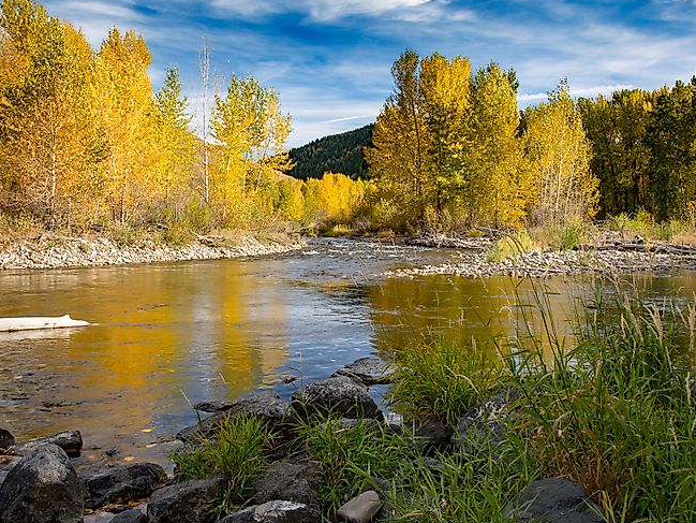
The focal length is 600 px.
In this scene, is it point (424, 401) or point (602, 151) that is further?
point (602, 151)

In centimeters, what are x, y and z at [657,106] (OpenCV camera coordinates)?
(2186, -1089, 4307)

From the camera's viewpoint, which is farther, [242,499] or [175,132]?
[175,132]

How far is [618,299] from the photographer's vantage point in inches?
132

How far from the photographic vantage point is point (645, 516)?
2.77 m

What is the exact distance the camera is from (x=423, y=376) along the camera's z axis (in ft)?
18.1

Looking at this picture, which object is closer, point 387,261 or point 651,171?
point 387,261

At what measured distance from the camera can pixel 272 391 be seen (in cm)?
730

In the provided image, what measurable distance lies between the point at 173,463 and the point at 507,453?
9.79 ft

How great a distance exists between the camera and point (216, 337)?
1052cm

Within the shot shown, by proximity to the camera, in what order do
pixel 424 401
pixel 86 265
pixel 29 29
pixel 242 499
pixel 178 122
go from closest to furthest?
1. pixel 242 499
2. pixel 424 401
3. pixel 86 265
4. pixel 29 29
5. pixel 178 122

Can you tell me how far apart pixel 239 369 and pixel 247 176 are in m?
32.6

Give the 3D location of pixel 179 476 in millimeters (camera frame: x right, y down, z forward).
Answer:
(-1262, 1607, 4485)

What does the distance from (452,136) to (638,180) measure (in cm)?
1907

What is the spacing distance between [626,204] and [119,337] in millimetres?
47604

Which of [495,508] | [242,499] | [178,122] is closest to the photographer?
[495,508]

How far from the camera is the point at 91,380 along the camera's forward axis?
7703 mm

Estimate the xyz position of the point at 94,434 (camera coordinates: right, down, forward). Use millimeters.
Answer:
(-2478, 1690, 5856)

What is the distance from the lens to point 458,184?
39075 millimetres

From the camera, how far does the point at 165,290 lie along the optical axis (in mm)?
16708

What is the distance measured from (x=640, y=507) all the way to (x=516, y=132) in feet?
140

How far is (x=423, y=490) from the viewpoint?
10.5 feet

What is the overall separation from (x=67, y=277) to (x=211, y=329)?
10.1 meters
